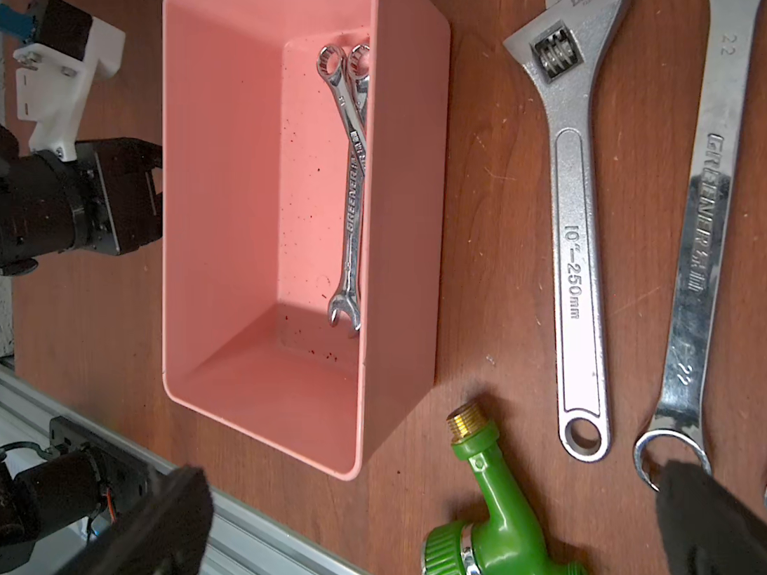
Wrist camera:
In this picture, how far from the camera is the small silver wrench at 344,302? Tell me briefly.
About 31.7 centimetres from the camera.
Quick sanity check: is the adjustable wrench at 560,45 closer than 30 centimetres to the end effector tips?
Yes
In your own frame, how far and which ways do you need to move to touch the green plastic tap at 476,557? Reply in plain English.
Should be 1.7 centimetres to the right, 16.8 centimetres down and 8.9 centimetres forward.
Is the target, the small silver wrench at 344,302, left or right of where the fingers are? Tell me briefly.
For the small silver wrench at 344,302, it's left.
